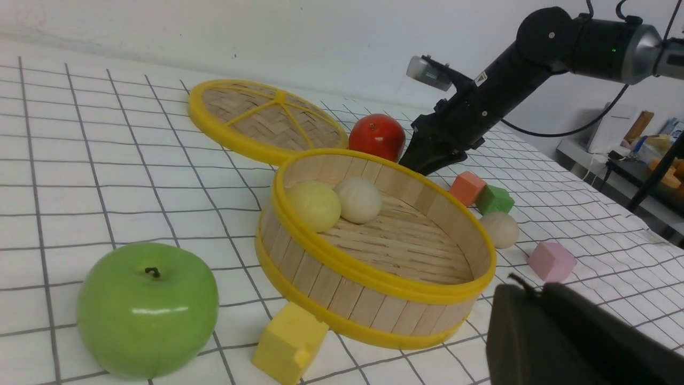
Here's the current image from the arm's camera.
At which pixel can you see a pale yellow bun, and how far away, in metres? If something is missing from the image, reply "N/A".
[313, 205], 0.424m
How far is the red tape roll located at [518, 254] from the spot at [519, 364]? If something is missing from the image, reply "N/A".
N/A
Where in the image do you see the steamer basket, and how far from the camera (in metres)? If something is missing from the image, reply "N/A".
[374, 309], 0.369m
Locate an off-white bun and estimate the distance from the camera (metres). If something is missing from the image, reply "N/A".
[359, 199], 0.473m
Does this frame include the beige bun? (yes/no)
Yes.
